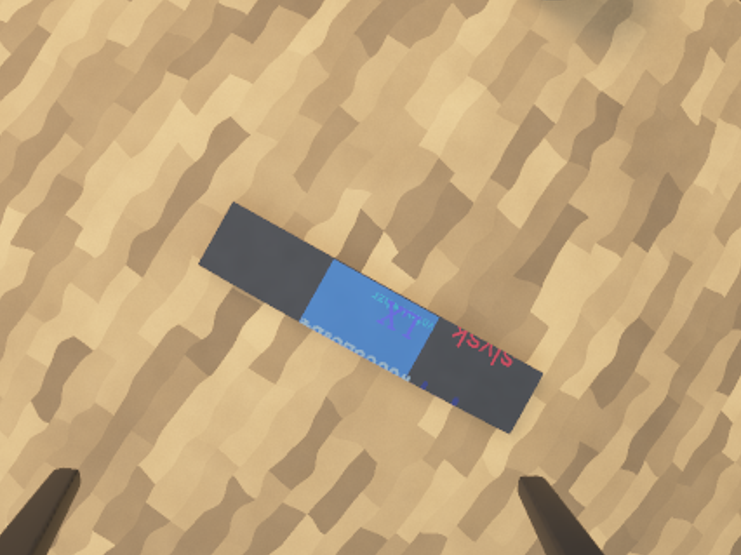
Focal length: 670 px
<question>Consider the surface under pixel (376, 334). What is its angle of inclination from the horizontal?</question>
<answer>0°.</answer>
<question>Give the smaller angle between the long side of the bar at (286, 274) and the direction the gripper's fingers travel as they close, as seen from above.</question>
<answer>28°.</answer>
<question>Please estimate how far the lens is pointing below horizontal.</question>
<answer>85°.</answer>
